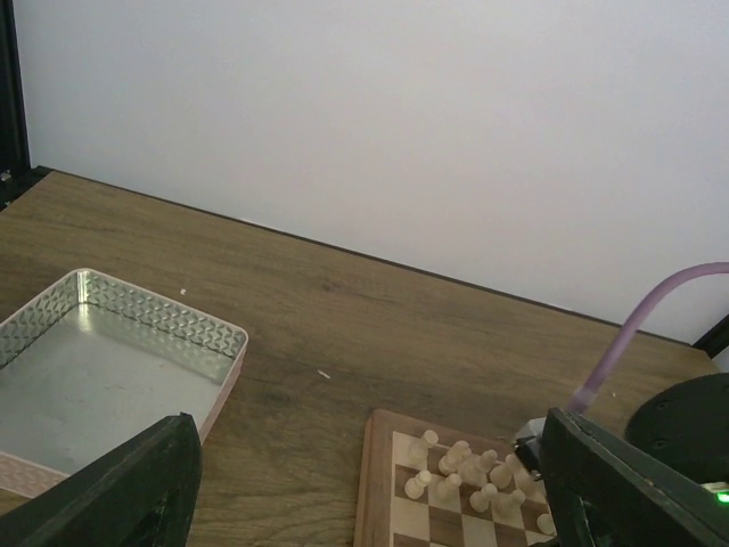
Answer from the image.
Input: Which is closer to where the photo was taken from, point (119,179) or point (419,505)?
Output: Should be point (419,505).
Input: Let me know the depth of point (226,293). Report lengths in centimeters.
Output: I'd say 51.9 cm.
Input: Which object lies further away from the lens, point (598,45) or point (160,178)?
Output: Point (160,178) is deeper.
